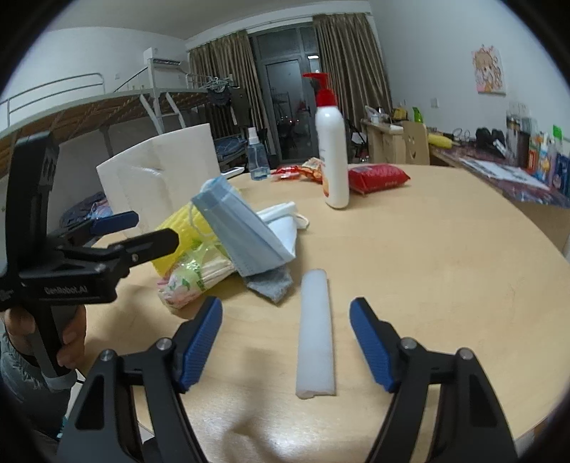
the surface at <460, 260> depth from viewpoint (meters): 0.175
the surface at <276, 202> depth from viewpoint (meters): 0.365
the surface at <351, 405> depth from viewpoint (meters): 0.097
